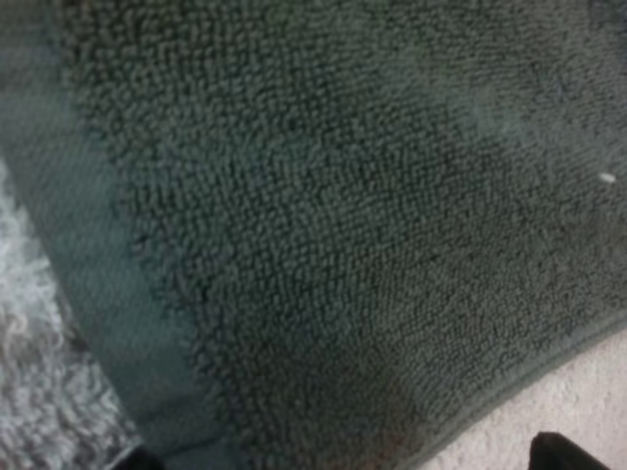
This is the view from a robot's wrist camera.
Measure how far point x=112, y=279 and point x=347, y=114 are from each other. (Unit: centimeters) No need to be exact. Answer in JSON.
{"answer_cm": 5}
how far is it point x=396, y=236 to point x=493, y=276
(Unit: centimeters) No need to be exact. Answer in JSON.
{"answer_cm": 3}
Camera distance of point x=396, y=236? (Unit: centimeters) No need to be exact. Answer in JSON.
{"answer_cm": 12}
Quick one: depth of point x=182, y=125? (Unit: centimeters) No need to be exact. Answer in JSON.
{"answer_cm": 9}
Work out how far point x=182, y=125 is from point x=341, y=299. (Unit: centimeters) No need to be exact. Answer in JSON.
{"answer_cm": 4}
